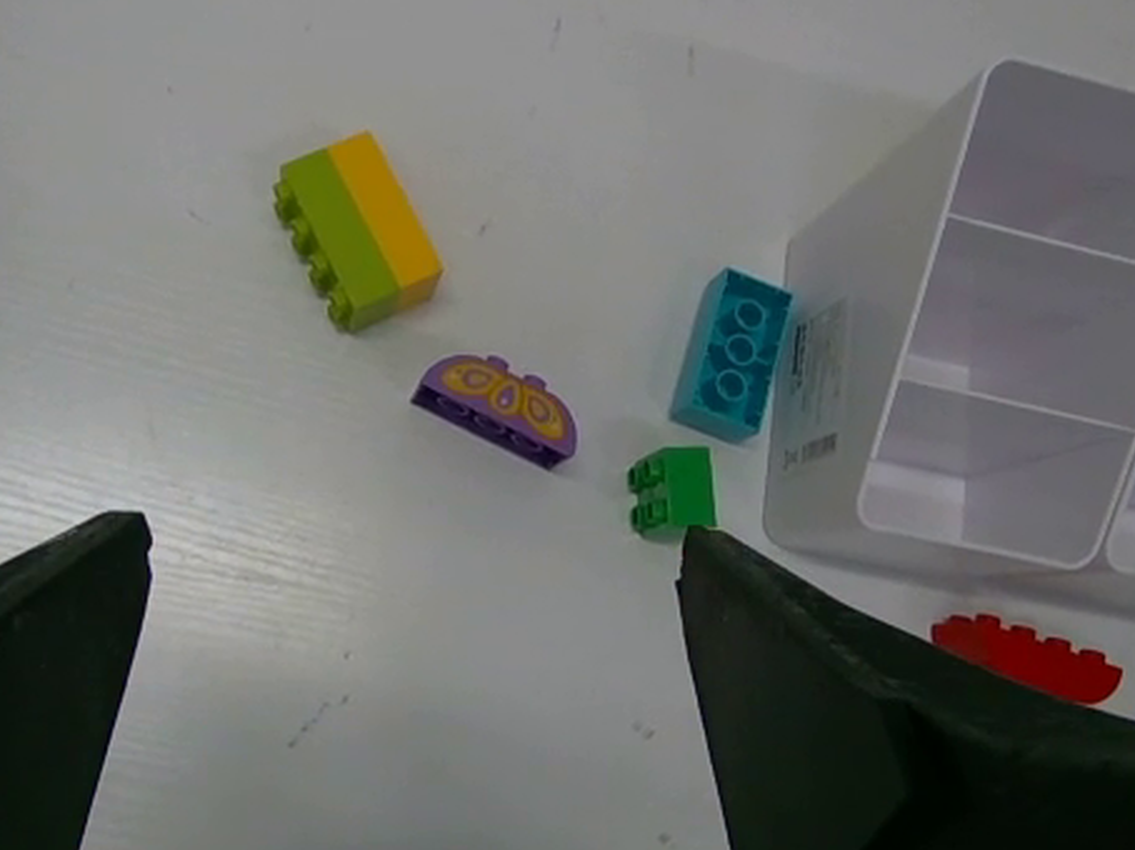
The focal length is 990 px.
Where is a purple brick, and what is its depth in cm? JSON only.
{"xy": [511, 411], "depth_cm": 36.4}
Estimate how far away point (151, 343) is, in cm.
37.9
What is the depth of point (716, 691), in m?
0.128
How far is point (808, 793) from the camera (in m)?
0.096
